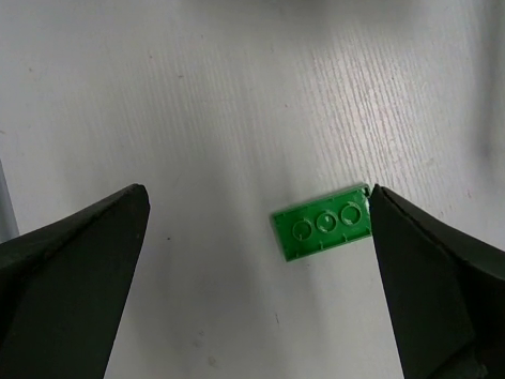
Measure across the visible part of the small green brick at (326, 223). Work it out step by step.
True size ≈ 3.2 cm
Endpoints: (318, 199), (334, 246)
Size in the image = √((334 - 318)² + (246 - 199)²) = 50 px
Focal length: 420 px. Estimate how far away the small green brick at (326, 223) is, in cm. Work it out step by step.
Distance = focal length · true size / size in the image = 420 · 3.2 / 50 = 26.9 cm
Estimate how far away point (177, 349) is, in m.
0.279
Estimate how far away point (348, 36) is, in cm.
27.2
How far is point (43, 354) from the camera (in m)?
0.084
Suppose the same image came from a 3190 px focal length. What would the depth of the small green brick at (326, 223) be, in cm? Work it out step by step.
Distance = focal length · true size / size in the image = 3190 · 3.2 / 50 = 204.2 cm
